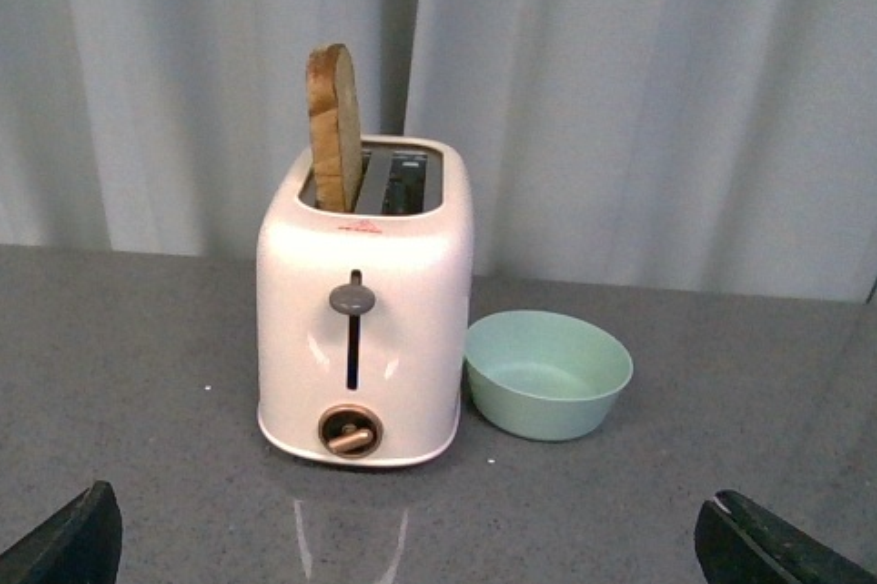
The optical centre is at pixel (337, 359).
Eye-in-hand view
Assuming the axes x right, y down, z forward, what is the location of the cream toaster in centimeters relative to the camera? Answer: 1.4, -3.6, 37.4
